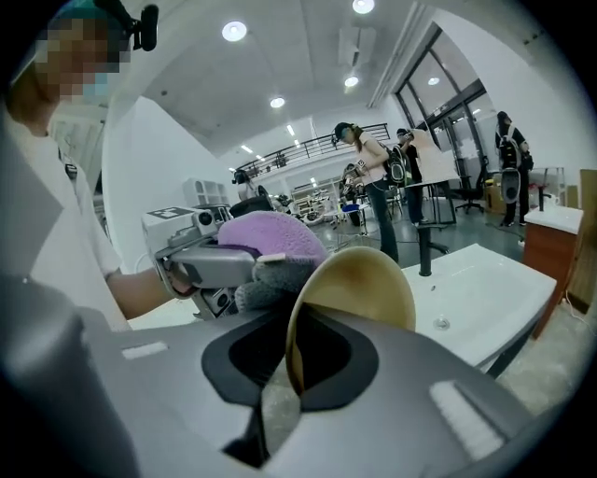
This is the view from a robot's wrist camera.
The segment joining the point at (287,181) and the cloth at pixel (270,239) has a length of 21 ft.
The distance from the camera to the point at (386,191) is 4 ft.
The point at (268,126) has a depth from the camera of 17 ft.
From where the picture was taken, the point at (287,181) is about 20 ft away.
